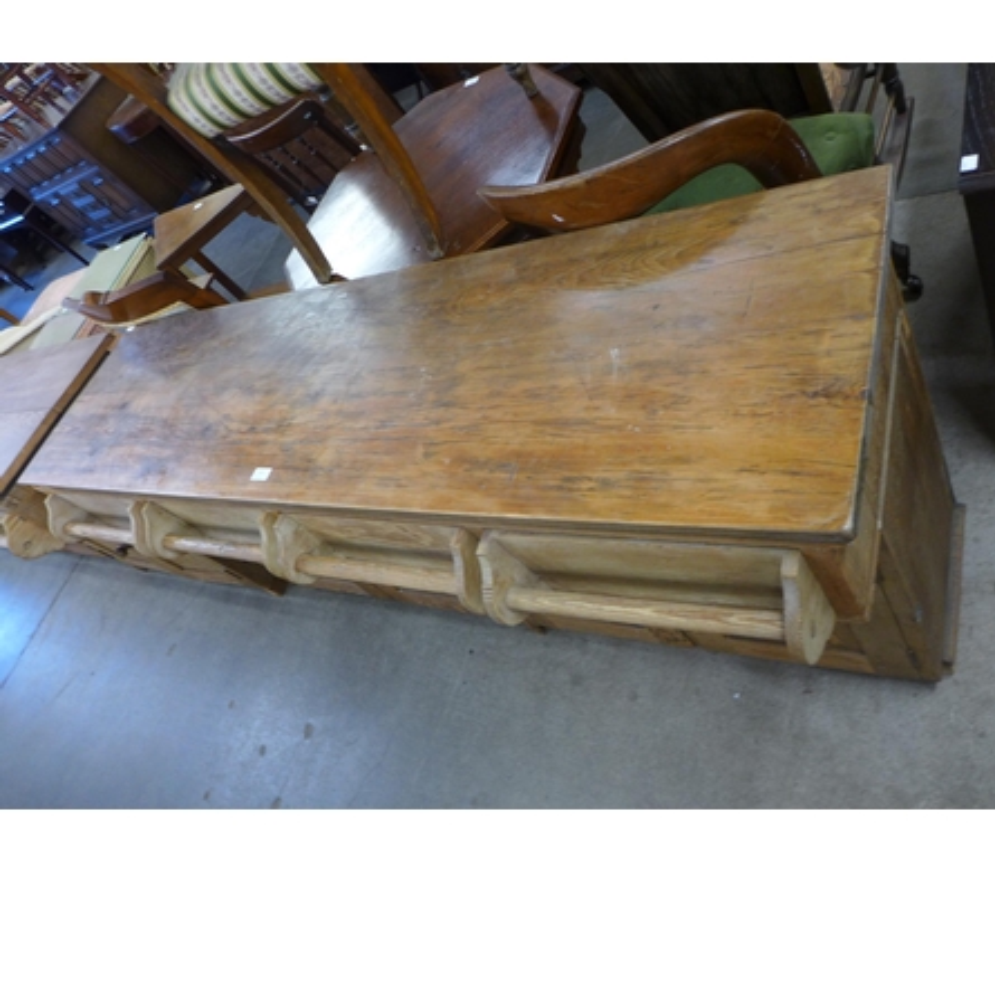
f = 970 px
Seen from the camera, the pine drawer front at (658, 589) lies at a depth of 5.0 feet.
Comparing the wooden side panel and the drawer handle at (662, 616), the smaller distance from the camera belongs to the drawer handle.
The estimated depth of the spot at (537, 725) from the camera is 7.0 feet.
The real-world distance between the wooden side panel at (917, 528) and the pine drawer front at (658, 589) is approximately 1.5 feet.
